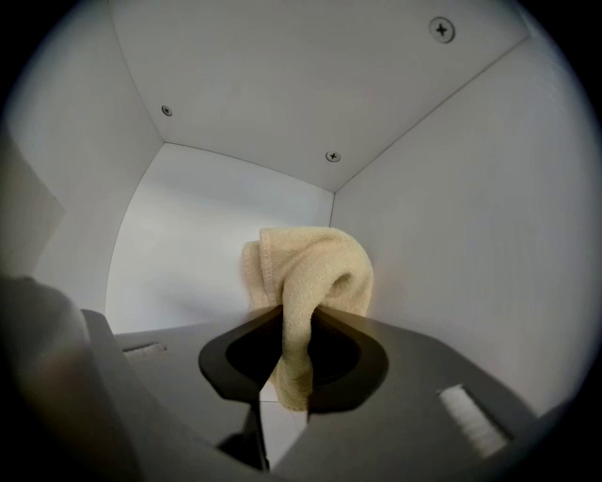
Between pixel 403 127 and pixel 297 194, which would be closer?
pixel 403 127

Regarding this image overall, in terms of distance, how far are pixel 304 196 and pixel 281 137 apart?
0.241 feet

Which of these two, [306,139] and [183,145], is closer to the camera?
[306,139]

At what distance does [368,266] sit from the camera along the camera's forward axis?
0.328 feet

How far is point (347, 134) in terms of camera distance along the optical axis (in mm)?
99

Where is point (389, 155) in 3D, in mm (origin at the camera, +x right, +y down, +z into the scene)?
(76, -68, 99)

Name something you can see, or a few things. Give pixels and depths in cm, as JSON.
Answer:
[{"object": "cloth", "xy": [315, 273], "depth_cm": 9.4}]

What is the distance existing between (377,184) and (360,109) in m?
0.062

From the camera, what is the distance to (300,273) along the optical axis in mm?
97

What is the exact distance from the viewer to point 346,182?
6.27 inches

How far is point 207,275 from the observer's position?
0.130 m

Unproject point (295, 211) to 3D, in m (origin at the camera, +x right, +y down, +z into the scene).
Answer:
(-0.005, -0.030, 0.168)

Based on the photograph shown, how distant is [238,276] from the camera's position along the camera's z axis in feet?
0.457

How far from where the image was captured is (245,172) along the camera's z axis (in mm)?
158

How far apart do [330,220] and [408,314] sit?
0.435ft

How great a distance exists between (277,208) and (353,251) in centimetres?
9.9

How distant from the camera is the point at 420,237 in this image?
6.5cm

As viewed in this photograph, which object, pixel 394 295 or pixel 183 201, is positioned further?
pixel 183 201
